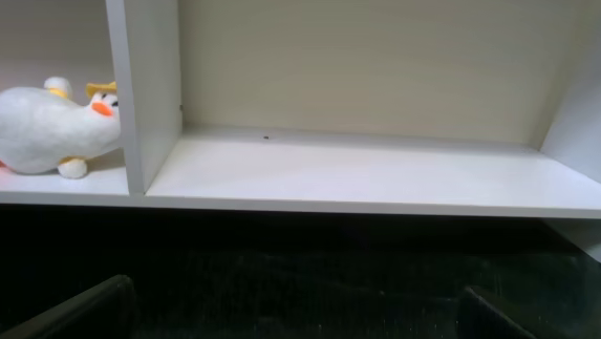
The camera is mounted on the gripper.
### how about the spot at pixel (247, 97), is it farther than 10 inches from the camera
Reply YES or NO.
YES

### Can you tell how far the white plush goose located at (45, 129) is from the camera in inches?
11.3 inches

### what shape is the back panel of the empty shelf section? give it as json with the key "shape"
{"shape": "rectangular"}

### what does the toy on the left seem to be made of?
it looks like it's made of soft, plush fabric.

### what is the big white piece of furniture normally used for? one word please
storage

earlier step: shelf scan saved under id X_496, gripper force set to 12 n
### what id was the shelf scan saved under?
it was saved under X_496

